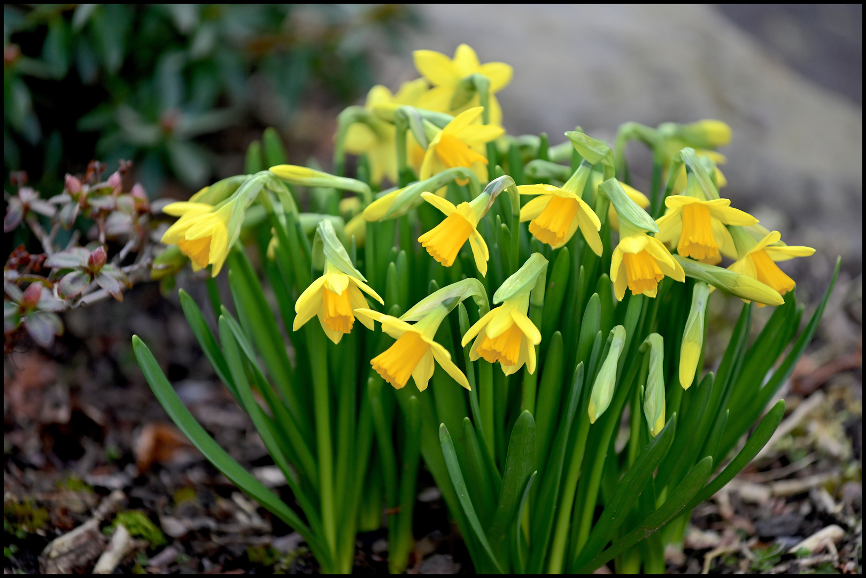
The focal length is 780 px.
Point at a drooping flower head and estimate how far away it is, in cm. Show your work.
Position in the image: (421, 337)
Opposite edges: (386, 380), (471, 278)
Span in the image = sqrt((471 - 386)**2 + (380 - 278)**2) = 133 px
Physical span ~ 4.9 cm
Distance from the camera = focal length * physical span / span in the image = 780 * 4.9 / 133 = 28.7 cm
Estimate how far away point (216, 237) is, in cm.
31.4
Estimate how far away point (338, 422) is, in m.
0.345
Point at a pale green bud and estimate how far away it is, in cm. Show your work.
Position in the image: (730, 282)
Opposite edges: (673, 257), (783, 302)
Span in the image = sqrt((783 - 673)**2 + (302 - 257)**2) = 119 px
Physical span ~ 4.7 cm
Distance from the camera = focal length * physical span / span in the image = 780 * 4.7 / 119 = 30.8 cm
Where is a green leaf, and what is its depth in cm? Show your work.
Position in the image: (216, 450)
Opposite edges: (132, 335), (323, 559)
Span in the image = sqrt((323 - 132)**2 + (559 - 335)**2) = 294 px
Physical span ~ 12.5 cm
Distance from the camera = focal length * physical span / span in the image = 780 * 12.5 / 294 = 33.2 cm
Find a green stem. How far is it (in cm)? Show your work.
Position in the image: (322, 432)
Opposite edges: (314, 323), (331, 552)
Span in the image = sqrt((331 - 314)**2 + (552 - 323)**2) = 230 px
Physical span ~ 10.0 cm
Distance from the camera = focal length * physical span / span in the image = 780 * 10.0 / 230 = 33.9 cm
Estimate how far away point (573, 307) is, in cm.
32.2
